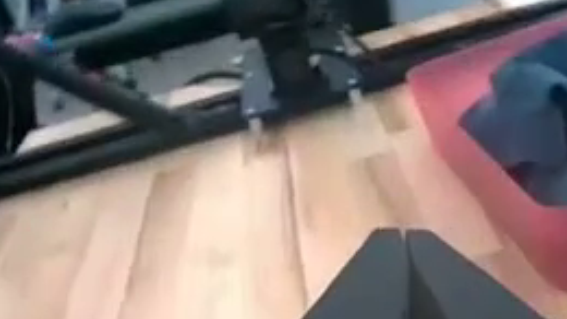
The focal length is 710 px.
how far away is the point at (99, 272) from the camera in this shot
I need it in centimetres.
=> Its depth is about 58.6 cm.
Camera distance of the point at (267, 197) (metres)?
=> The point at (267, 197) sits about 0.613 m away.
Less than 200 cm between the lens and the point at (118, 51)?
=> yes
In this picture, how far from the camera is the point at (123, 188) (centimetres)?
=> Somewhere near 71.0 cm.
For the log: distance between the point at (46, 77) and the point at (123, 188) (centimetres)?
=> Straight line: 14.1 cm.
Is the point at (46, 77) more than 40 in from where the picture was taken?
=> no
